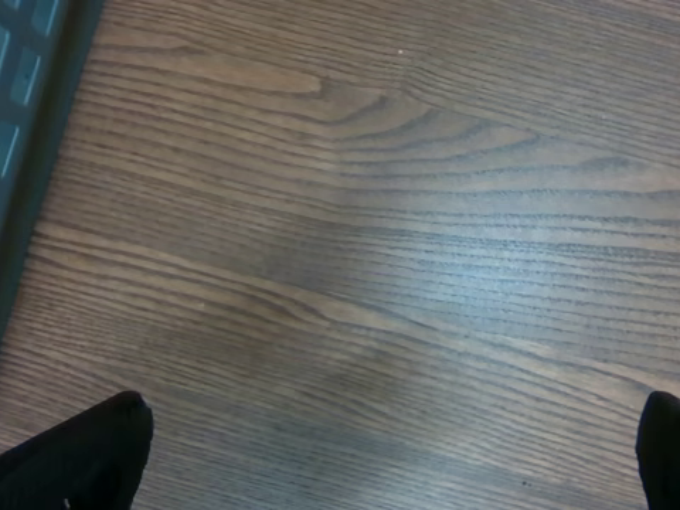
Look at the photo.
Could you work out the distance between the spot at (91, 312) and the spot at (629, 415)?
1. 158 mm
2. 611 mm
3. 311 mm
3. 311 mm
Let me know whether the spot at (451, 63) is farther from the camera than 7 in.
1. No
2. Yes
2. Yes
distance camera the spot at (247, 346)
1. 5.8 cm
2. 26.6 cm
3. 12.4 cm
2. 26.6 cm
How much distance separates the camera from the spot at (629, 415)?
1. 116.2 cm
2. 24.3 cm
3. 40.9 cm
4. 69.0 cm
2. 24.3 cm
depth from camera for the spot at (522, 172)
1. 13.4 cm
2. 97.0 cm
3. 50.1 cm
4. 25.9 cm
4. 25.9 cm
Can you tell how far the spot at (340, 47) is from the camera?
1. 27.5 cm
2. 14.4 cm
1. 27.5 cm
